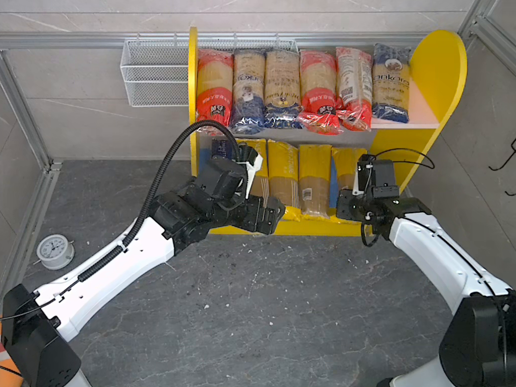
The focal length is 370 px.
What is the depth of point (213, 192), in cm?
55.0
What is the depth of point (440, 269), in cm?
52.0
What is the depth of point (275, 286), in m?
0.949
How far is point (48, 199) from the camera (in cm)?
114.4
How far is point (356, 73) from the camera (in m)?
0.773
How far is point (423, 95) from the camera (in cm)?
78.5
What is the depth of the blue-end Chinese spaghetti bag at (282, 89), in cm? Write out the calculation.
Real size ≈ 7.6 cm
Opposite edges: (264, 89), (301, 89)
Apparent size = 301 − 264 = 37 px
Distance = focal length × real size / apparent size = 370 × 7.6 / 37 = 76.0 cm
